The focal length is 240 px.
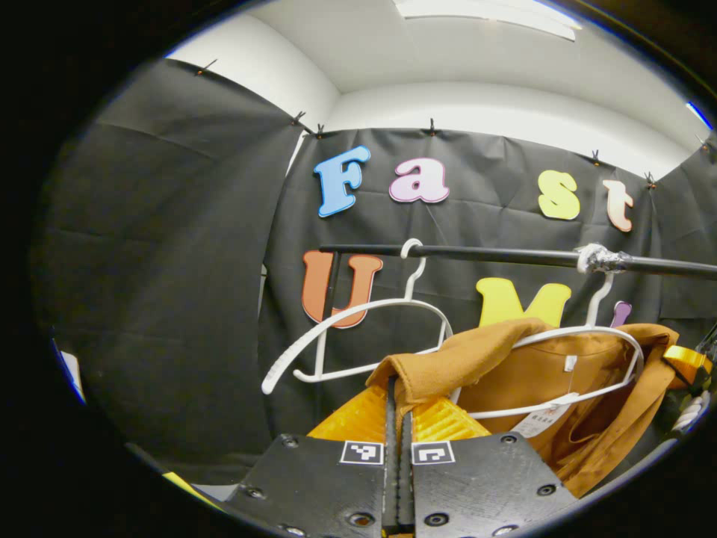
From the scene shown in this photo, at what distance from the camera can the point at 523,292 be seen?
1.972ft

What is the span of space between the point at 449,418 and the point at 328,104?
6.768ft

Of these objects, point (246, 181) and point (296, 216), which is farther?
point (296, 216)

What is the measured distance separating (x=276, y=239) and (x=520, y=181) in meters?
0.945

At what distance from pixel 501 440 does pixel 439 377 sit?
2.19 inches

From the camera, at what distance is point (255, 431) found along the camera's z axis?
708 millimetres

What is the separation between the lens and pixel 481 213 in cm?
70.5

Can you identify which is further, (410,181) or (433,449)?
(410,181)

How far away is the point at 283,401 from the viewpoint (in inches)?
31.01

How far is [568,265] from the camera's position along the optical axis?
15.5 centimetres

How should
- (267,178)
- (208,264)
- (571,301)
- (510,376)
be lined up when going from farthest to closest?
1. (267,178)
2. (208,264)
3. (571,301)
4. (510,376)

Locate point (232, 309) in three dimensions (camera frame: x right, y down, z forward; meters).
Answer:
(-0.455, 0.155, 0.762)

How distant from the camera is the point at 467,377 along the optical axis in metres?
0.113

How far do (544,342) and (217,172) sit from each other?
3.156 ft

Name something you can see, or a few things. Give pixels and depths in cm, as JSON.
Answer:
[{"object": "brown garment", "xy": [558, 373], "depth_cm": 14.2}, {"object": "rail", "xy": [520, 256], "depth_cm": 19.3}]

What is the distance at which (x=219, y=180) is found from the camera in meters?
0.690

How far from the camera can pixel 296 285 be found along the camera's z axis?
87.4 centimetres

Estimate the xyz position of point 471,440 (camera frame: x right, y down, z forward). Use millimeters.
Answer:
(36, 70, 57)
